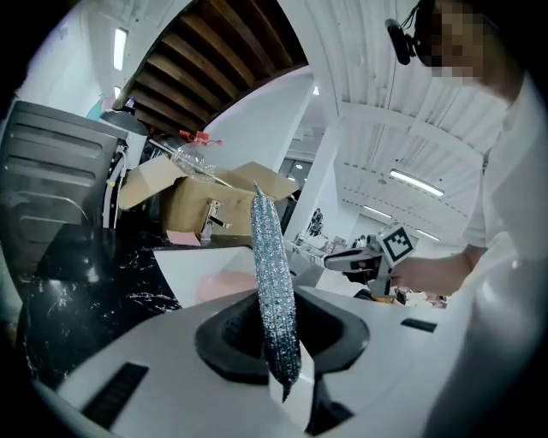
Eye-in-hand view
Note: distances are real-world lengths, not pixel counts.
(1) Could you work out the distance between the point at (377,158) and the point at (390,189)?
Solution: 1.28 meters
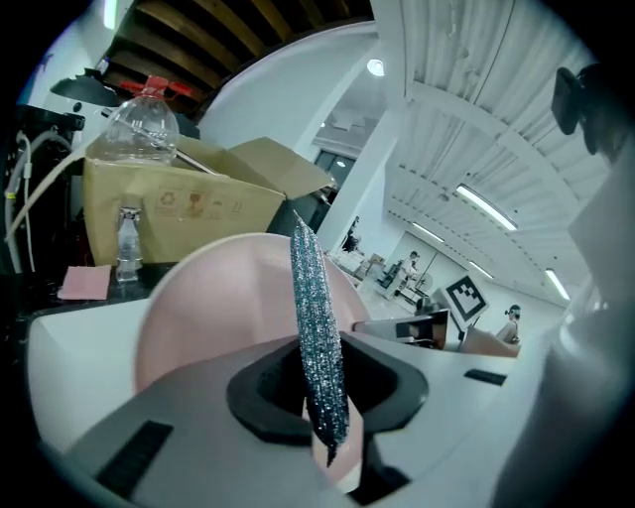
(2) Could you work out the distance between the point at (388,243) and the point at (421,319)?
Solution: 5.40 meters
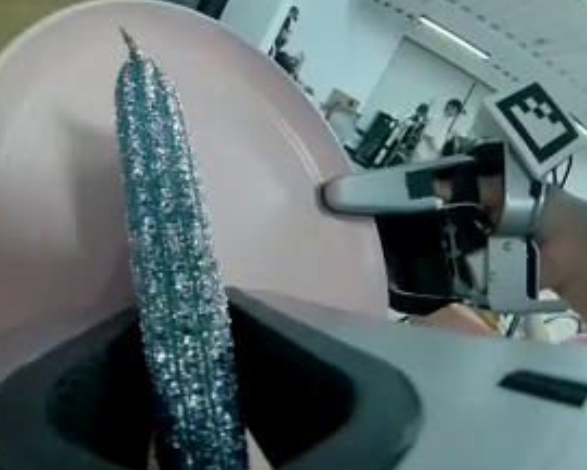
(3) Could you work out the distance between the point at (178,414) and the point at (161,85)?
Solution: 0.09 meters
